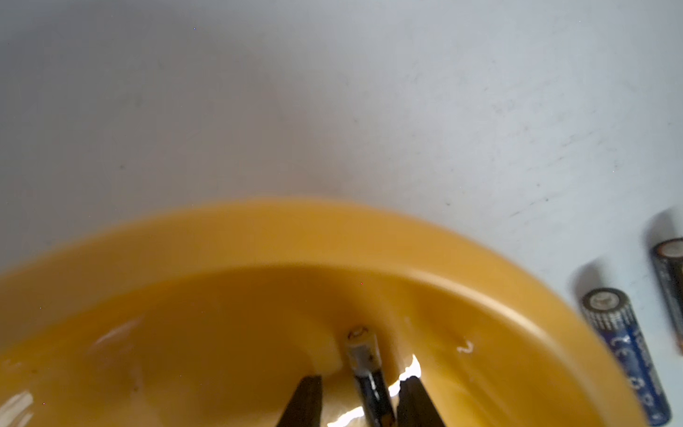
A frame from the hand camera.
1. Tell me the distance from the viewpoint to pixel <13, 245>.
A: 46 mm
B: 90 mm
B
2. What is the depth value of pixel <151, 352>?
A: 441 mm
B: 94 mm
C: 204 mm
B
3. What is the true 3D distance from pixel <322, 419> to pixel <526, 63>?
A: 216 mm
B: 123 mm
B
